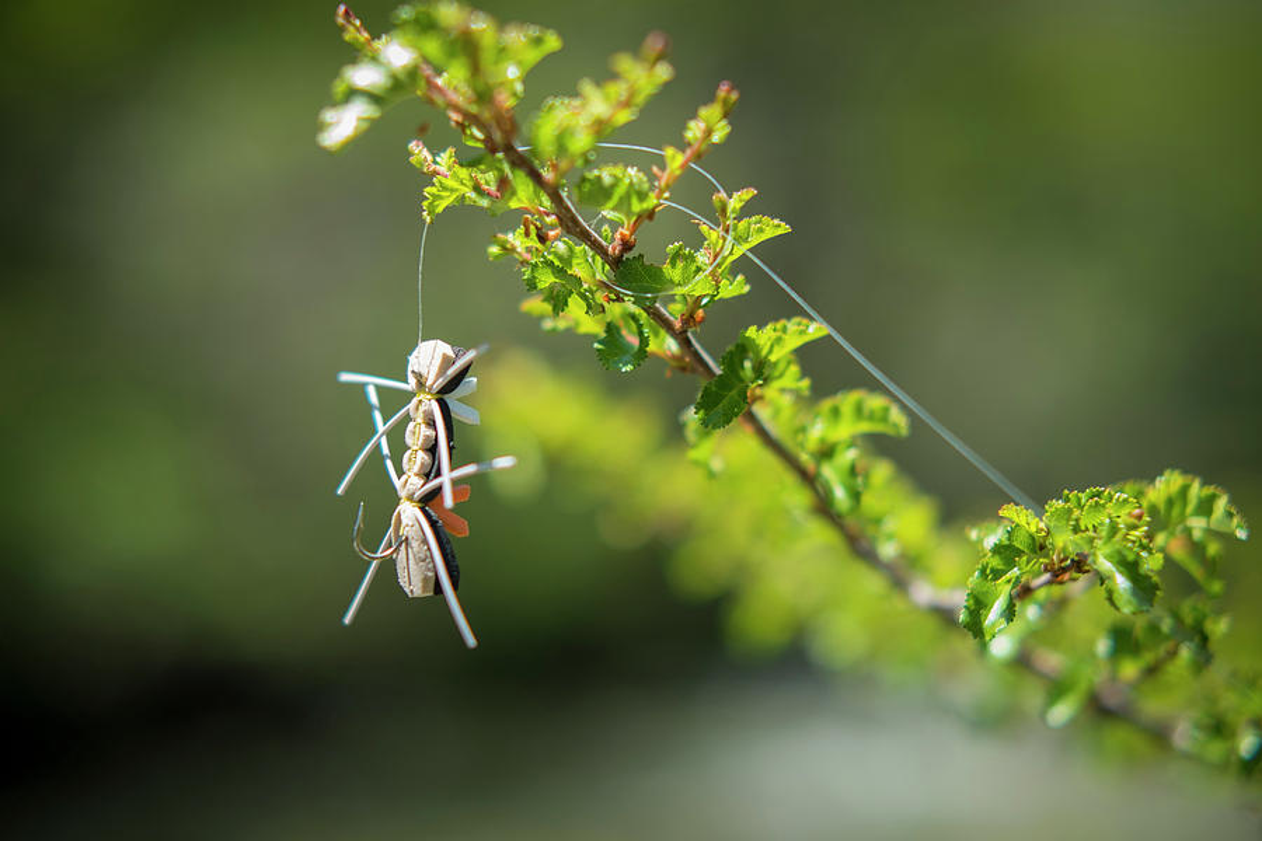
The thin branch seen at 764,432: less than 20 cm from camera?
Yes
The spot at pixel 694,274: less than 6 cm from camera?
No
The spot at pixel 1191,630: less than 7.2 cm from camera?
No
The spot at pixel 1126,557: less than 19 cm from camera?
Yes
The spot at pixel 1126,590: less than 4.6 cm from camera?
No
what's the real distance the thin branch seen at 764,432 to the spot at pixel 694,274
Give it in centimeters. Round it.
2
